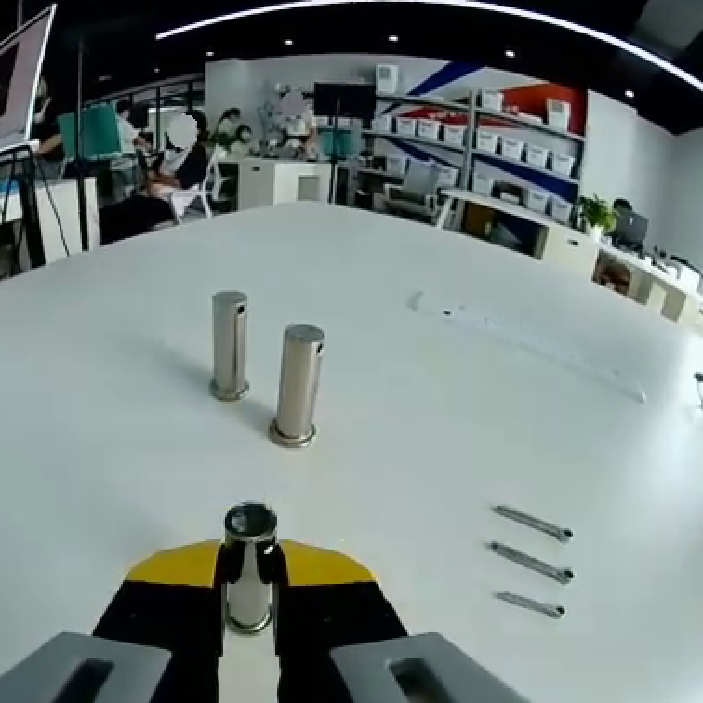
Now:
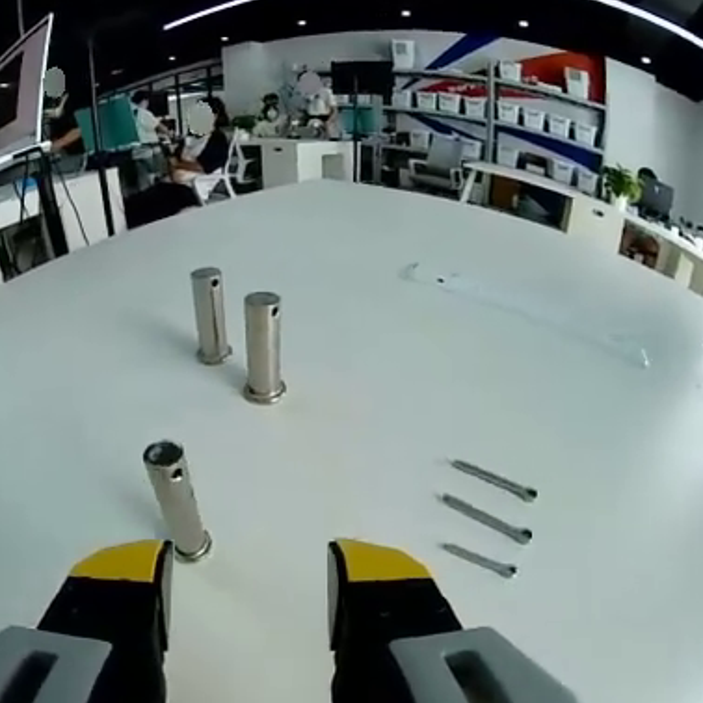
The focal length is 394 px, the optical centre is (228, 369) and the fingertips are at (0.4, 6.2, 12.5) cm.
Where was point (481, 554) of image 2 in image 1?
[532, 599]
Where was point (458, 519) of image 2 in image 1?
[506, 566]
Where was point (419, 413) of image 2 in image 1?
[453, 456]
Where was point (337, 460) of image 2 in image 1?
[381, 510]
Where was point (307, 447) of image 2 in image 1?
[347, 496]
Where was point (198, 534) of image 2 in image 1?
[253, 606]
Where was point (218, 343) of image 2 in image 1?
[236, 376]
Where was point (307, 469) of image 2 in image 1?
[351, 521]
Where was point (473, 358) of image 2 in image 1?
[493, 396]
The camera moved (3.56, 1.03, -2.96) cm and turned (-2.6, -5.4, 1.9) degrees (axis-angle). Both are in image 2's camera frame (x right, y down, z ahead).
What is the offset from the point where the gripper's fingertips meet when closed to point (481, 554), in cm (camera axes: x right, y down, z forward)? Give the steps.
Same point in image 1: (532, 599)
Lens distortion: too large to triangulate
Depth ≈ 13.6 cm
Right of the camera ≈ 11.4 cm
Down from the camera ≈ 8.3 cm
From the fingertips = (right, down, depth) - fingertips = (11.4, 8.3, 13.6) - (0.4, 6.2, 12.5) = (11.0, 2.1, 1.1) cm
Would the fingertips close on that exact spot? no
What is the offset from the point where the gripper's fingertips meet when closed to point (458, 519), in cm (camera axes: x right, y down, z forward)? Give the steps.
Same point in image 1: (506, 566)
Lens distortion: too large to triangulate
Depth ≈ 15.4 cm
Right of the camera ≈ 10.9 cm
Down from the camera ≈ 7.1 cm
From the fingertips = (right, down, depth) - fingertips = (10.9, 7.1, 15.4) - (0.4, 6.2, 12.5) = (10.5, 0.9, 2.9) cm
Would the fingertips close on that exact spot? no
